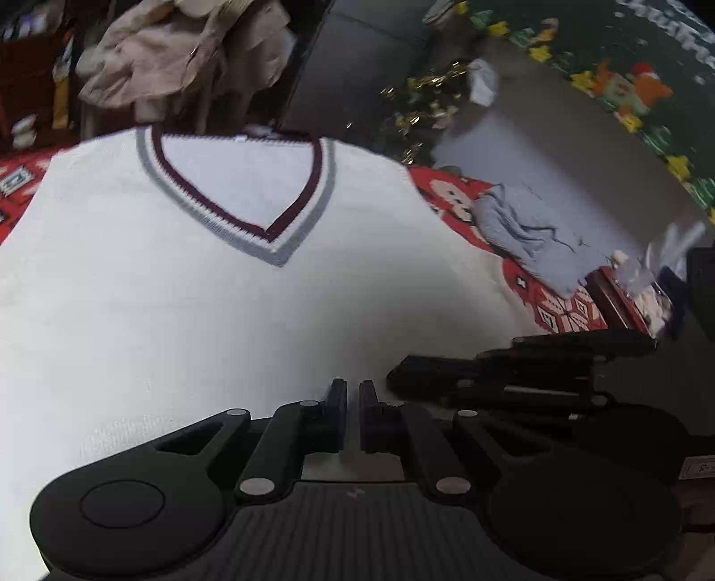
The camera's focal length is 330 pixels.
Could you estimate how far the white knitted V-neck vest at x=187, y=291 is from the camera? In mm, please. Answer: about 164mm
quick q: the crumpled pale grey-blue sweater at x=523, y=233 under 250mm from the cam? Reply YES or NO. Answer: NO
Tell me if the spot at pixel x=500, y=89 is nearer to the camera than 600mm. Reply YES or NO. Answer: NO
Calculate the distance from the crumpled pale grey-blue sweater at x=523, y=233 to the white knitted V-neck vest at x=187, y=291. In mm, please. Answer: about 367mm
